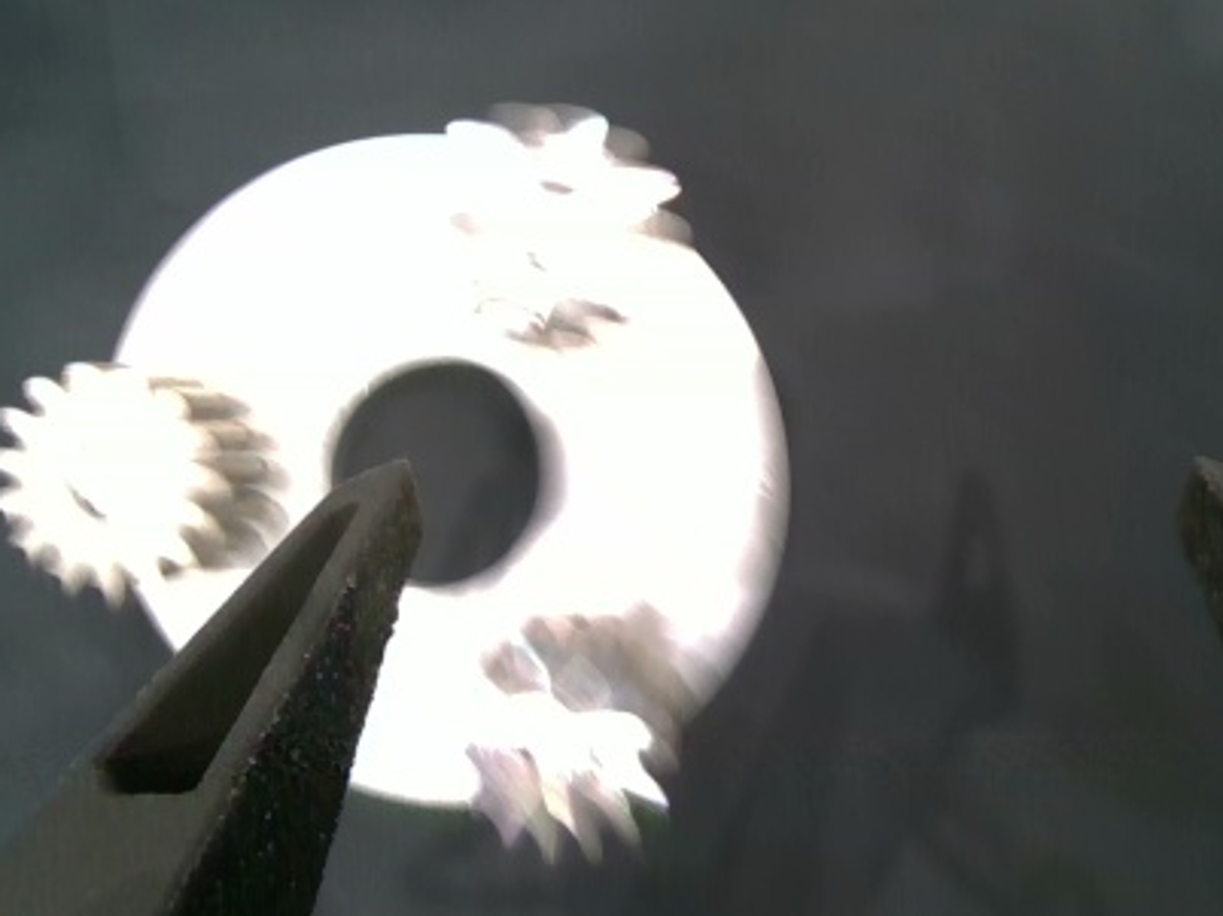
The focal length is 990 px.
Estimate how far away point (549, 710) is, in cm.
18.7
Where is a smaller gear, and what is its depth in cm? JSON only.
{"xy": [135, 500], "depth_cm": 17.9}
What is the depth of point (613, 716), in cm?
18.6
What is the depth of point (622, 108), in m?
0.208
